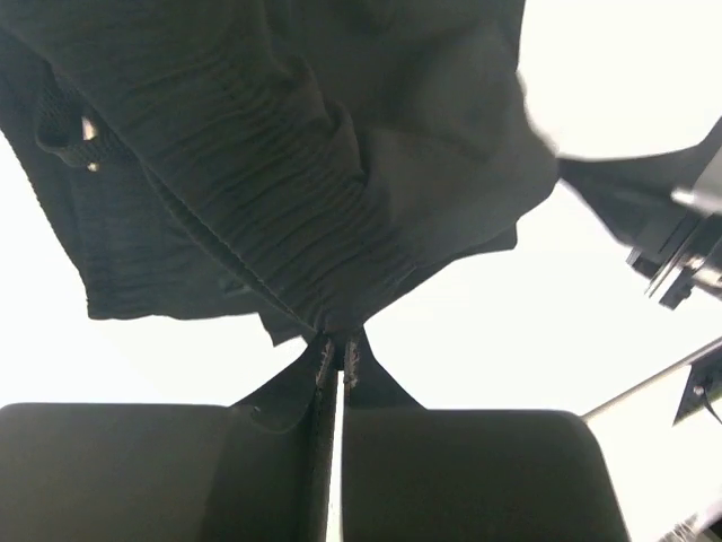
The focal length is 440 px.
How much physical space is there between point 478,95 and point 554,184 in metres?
0.076

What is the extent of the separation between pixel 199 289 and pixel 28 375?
10.8 cm

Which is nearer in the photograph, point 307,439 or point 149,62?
point 307,439

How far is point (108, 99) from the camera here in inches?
6.42

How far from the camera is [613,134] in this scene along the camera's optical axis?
336mm

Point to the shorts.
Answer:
[316, 169]

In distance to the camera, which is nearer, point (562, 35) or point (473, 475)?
point (473, 475)

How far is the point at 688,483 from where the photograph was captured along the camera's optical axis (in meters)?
0.737

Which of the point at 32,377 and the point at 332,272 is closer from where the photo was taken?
the point at 332,272

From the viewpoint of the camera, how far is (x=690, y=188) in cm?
17.8

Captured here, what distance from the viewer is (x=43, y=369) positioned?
0.243 m

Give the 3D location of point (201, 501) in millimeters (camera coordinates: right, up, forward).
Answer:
(-11, -15, 29)

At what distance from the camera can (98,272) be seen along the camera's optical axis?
0.707 feet

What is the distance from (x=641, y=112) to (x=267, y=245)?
0.327m

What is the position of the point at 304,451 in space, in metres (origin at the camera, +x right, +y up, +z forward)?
(-0.006, -0.019, 0.047)

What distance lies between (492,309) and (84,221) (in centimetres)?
29.6

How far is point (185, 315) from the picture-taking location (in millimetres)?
246

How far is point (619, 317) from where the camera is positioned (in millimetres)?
454
